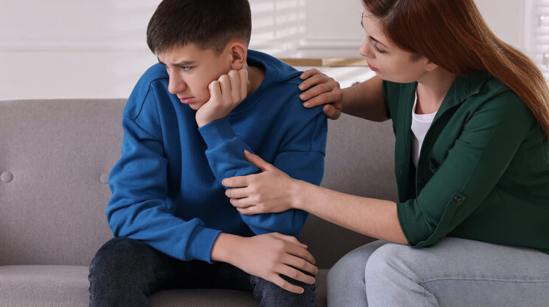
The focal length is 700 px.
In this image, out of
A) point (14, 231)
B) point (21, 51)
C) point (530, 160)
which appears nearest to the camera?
point (530, 160)

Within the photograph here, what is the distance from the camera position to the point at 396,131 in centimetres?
154

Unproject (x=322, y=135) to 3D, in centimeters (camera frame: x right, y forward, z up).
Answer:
(11, 153, 4)

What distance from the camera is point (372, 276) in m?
1.31

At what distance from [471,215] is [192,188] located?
58 cm

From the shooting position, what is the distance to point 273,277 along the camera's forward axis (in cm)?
134

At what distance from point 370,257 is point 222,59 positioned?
50cm

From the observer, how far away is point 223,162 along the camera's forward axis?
1400mm

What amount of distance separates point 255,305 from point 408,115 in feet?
1.66

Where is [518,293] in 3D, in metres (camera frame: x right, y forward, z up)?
(0.45, 1.32, -0.26)

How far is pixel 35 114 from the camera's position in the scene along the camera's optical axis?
192 cm

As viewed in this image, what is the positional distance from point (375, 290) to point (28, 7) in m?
2.36

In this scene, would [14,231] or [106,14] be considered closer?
[14,231]

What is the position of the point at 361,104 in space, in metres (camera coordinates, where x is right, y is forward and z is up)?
(0.20, 1.63, 0.11)

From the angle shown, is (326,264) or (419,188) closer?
(419,188)

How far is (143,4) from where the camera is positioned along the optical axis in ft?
10.7

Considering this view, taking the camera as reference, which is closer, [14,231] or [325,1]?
[14,231]

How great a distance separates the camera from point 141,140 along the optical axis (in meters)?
1.50

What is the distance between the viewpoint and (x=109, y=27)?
320 cm

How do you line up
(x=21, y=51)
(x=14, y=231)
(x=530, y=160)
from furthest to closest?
(x=21, y=51)
(x=14, y=231)
(x=530, y=160)

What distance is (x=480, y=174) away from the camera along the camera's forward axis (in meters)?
1.27

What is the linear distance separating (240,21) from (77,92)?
6.31 ft

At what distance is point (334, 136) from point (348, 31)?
179 centimetres
